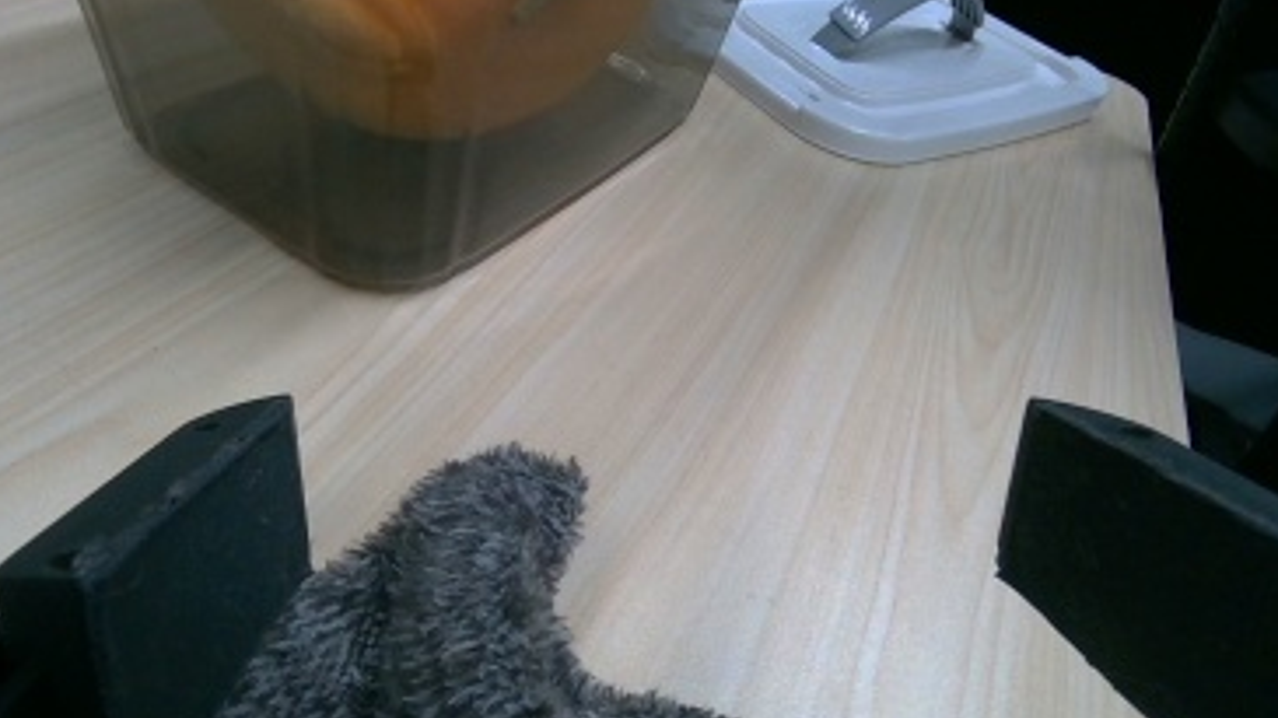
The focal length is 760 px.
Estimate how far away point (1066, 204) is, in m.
0.34
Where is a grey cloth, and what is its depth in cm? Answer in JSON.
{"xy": [418, 688], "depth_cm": 10.9}
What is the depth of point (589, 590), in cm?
16.7
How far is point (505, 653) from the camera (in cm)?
11.0
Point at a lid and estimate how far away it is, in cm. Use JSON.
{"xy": [943, 85], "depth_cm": 37.9}
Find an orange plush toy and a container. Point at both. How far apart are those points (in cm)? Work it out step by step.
Orange plush toy: pixel (432, 47), depth ≈ 15.7 cm
Container: pixel (390, 99), depth ≈ 16.8 cm
Offset across the image ≈ 1.3 cm
Depth offset = 16.8 − 15.7 = 1.1 cm
Straight-line distance = √(offset across the image² + depth offset²) = √(1.3² + 1.1²) = 1.7 cm
